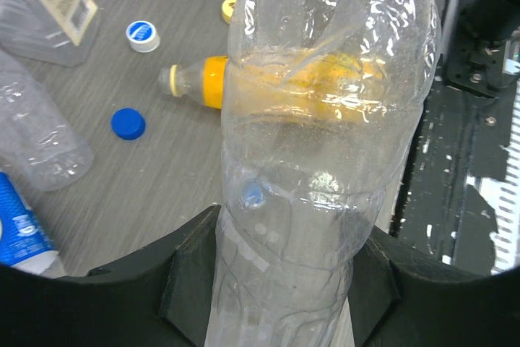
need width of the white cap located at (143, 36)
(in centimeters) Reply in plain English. The white cap located at (143, 36) is roughly 3.0cm across.
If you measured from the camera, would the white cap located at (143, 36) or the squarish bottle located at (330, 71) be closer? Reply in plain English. Looking at the white cap located at (143, 36) and the squarish bottle located at (330, 71), the camera sits closer to the squarish bottle.
